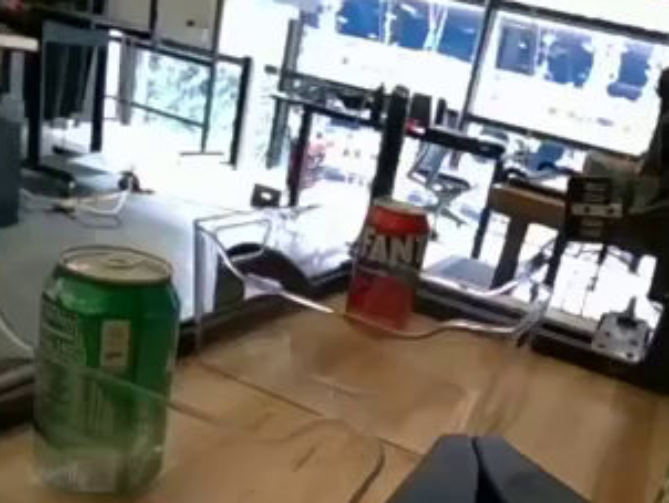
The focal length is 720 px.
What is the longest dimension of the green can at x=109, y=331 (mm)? 116 millimetres
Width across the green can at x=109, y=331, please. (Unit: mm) 61 millimetres
